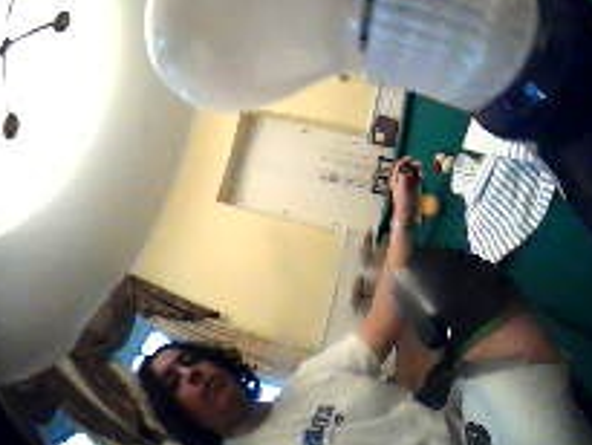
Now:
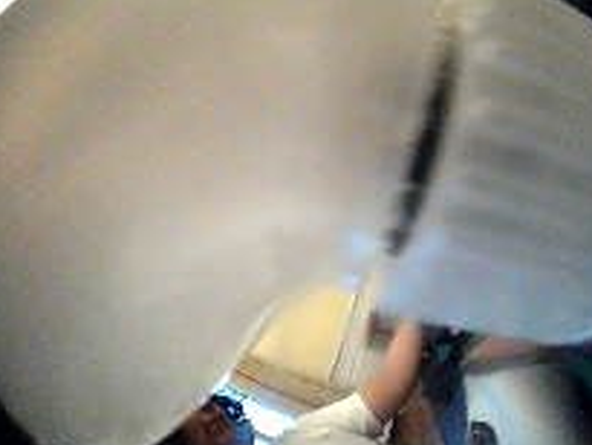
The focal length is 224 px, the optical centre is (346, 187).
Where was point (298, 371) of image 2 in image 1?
[292, 342]
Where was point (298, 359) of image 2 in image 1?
[291, 330]
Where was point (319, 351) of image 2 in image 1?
[309, 320]
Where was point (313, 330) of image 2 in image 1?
[302, 301]
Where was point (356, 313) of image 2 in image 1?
[342, 281]
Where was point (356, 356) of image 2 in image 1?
[346, 322]
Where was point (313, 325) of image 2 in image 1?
[301, 295]
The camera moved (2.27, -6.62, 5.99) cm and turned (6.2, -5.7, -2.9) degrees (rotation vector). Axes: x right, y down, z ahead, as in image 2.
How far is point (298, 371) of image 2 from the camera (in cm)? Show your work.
Match in image 1: (292, 342)
Lens distortion: too large to triangulate
Estimated depth ≈ 207.5 cm
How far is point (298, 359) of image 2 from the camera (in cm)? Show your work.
Match in image 1: (291, 330)
Lens distortion: too large to triangulate
Estimated depth ≈ 216.3 cm
